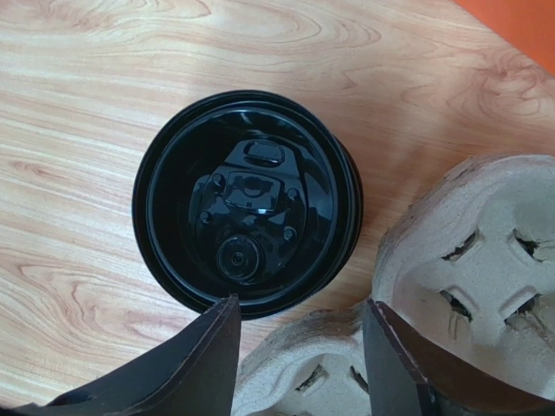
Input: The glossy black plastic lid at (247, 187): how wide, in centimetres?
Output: 9 cm
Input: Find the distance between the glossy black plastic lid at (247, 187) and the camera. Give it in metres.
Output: 0.20 m
